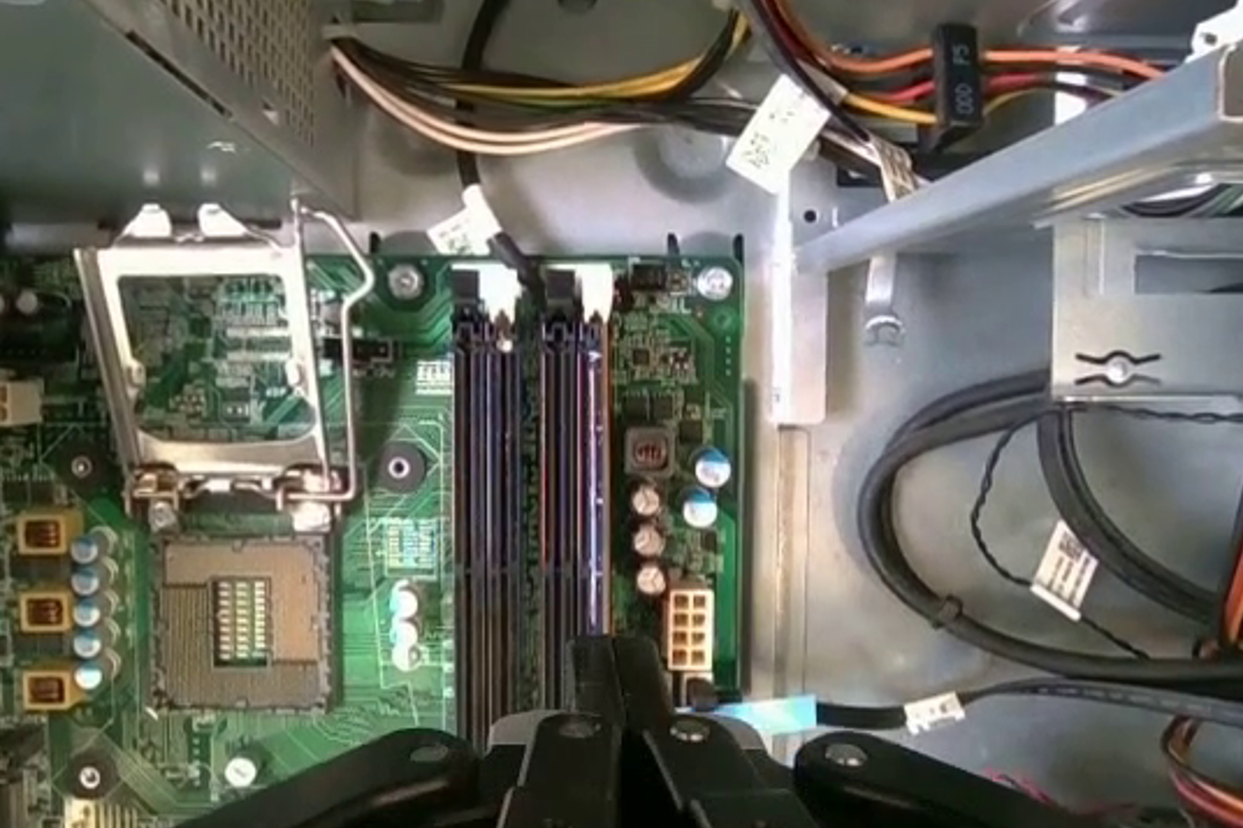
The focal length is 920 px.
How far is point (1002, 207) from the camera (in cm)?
12.7
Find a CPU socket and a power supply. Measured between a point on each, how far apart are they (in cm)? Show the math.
CPU socket: at (235, 622), depth: about 21.6 cm
Power supply: at (63, 17), depth: about 9.1 cm
Gap in the image plane: about 9.2 cm
Depth gap = 21.6 - 9.1 = 12.5 cm
Total distance = sqrt(gap in the image plane^2 + depth gap^2) = sqrt(9.2^2 + 12.5^2) = 15.5 cm
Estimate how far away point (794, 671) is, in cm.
23.3
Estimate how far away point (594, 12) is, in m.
0.219
